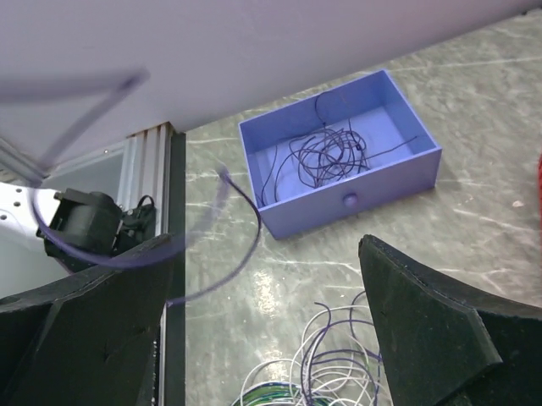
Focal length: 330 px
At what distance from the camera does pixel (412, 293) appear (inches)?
3.6in
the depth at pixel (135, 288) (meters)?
0.110m
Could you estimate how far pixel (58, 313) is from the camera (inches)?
2.8in
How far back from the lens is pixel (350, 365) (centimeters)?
35.0cm
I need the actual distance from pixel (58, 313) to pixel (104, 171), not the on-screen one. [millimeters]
644mm
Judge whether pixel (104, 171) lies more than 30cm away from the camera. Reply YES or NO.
YES
